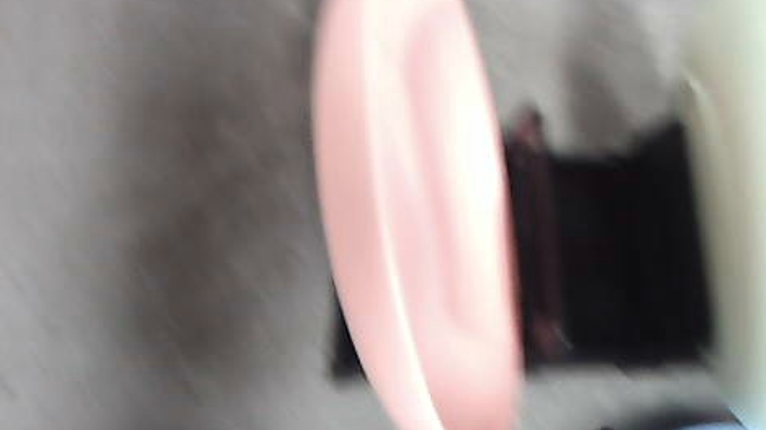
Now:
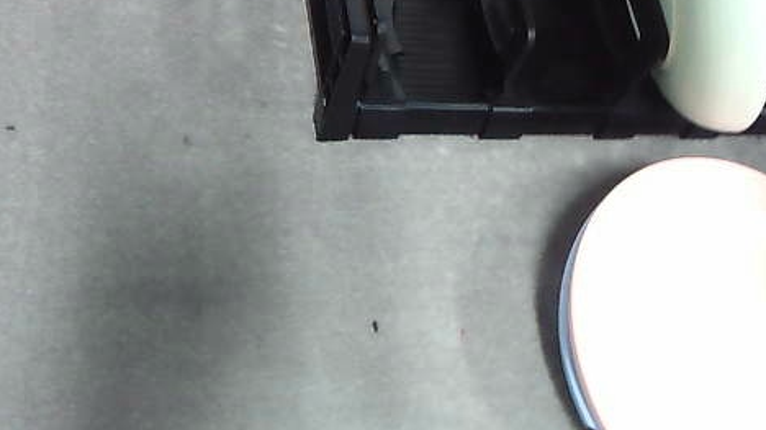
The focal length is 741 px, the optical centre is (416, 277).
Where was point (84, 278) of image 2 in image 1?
out of view
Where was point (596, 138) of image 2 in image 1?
[626, 367]
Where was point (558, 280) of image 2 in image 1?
out of view
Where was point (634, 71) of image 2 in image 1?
[677, 339]
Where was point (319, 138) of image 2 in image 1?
[331, 388]
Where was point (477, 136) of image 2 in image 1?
hidden
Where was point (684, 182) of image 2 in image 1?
out of view
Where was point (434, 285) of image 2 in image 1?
out of view
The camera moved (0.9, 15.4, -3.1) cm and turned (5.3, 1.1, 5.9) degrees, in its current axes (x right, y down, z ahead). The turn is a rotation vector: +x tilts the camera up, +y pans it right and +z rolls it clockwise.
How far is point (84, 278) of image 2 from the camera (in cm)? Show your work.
In image 1: out of view, so can't triangulate
Depth: about 31.1 cm
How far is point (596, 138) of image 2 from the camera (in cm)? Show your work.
In image 1: (626, 367)
Lens distortion: small
Corrected for the turn = (626, 367) rotated by (-5.3, -1.1, -5.9) degrees = (625, 415)
Parallax in y = 415 - 138 = 277 px
Pixels from centre = 415 - 277 = 138 px
Depth = (focal length * move down - pixels from centre * move ahead) / parallax = (741 * 15.4 - 138 * (-3.1)) / 277 = (11411.4 - (-427.8)) / 277 = 11839.2 / 277 = 42.7 cm
